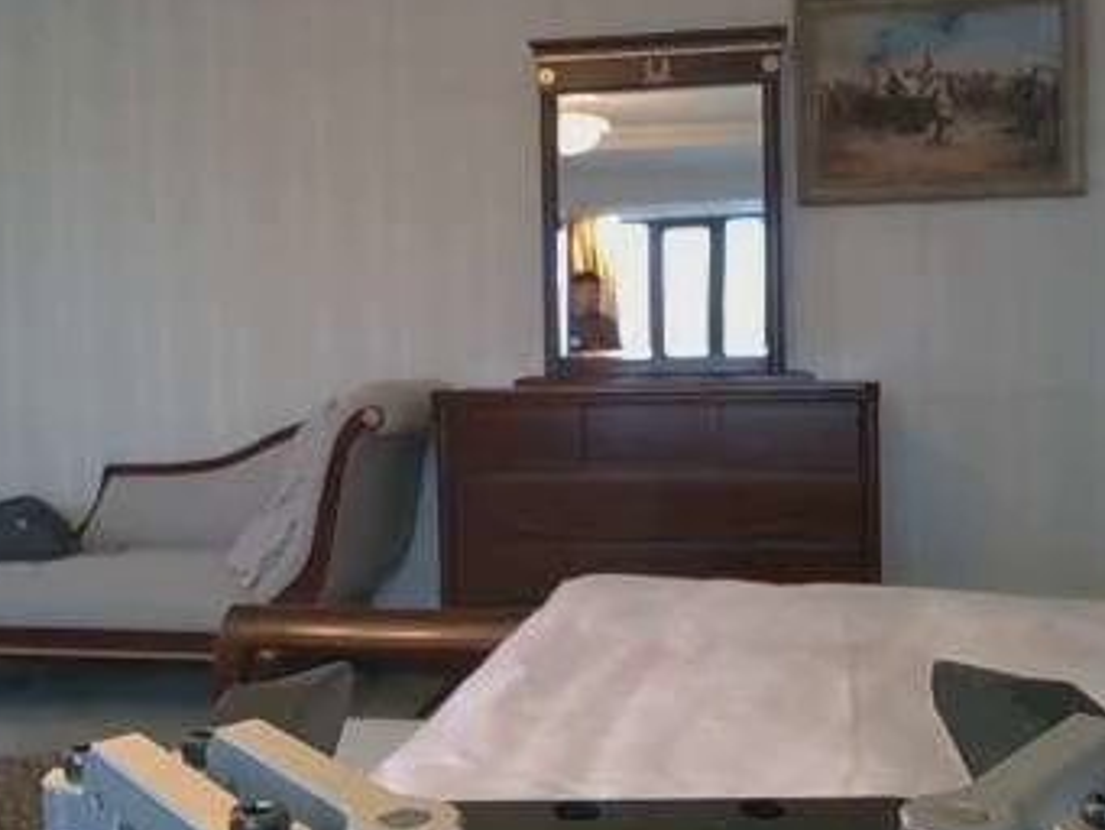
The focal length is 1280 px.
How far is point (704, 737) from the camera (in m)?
1.09
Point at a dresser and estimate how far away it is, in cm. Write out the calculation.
Pixel: (711, 478)
Endpoints: (438, 497), (875, 481)
Apparent size = √((875 - 438)² + (497 - 481)²) = 437 px
Actual size ≈ 109.0 cm
Distance from the camera = focal length × actual size / apparent size = 1280 × 109.0 / 437 = 319.3 cm
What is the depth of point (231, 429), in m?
3.77
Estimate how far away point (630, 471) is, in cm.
318.6
